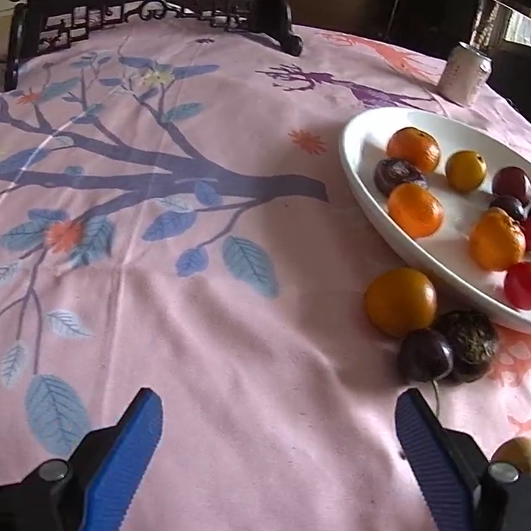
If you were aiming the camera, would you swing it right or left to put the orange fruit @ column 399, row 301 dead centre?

right

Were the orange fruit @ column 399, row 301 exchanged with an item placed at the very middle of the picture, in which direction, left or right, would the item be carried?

right

